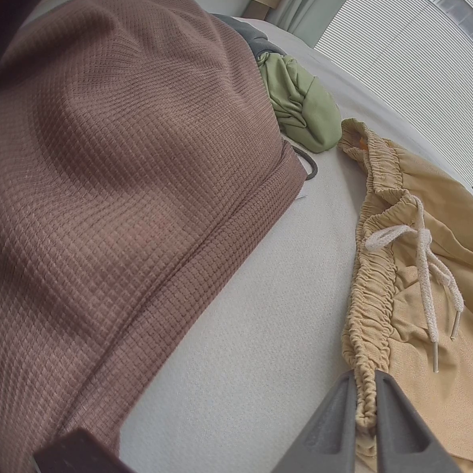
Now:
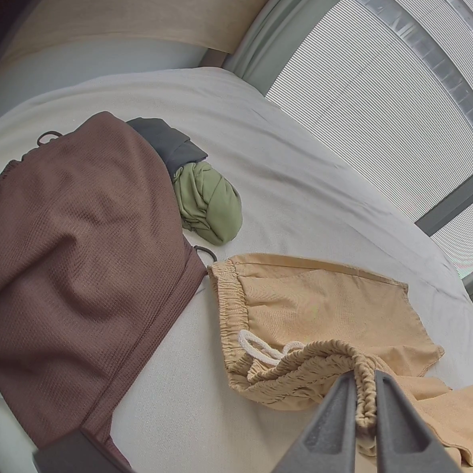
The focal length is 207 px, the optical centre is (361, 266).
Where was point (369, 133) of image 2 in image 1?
[418, 96]
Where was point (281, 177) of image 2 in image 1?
[355, 114]
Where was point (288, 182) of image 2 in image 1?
[362, 120]
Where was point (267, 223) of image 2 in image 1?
hidden
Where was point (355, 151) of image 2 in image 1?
[403, 114]
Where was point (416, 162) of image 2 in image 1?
[465, 129]
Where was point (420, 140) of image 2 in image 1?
[470, 106]
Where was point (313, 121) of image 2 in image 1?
[359, 81]
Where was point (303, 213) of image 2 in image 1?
hidden
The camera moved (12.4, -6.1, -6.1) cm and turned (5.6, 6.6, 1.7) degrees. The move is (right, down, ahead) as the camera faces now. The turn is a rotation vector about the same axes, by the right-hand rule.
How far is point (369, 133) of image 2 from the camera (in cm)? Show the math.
In image 1: (418, 96)
Lens distortion: too large to triangulate
Depth by eye ≈ 108.4 cm
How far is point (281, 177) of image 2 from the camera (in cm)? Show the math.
In image 1: (355, 114)
Lens distortion: too large to triangulate
Depth by eye ≈ 45.1 cm
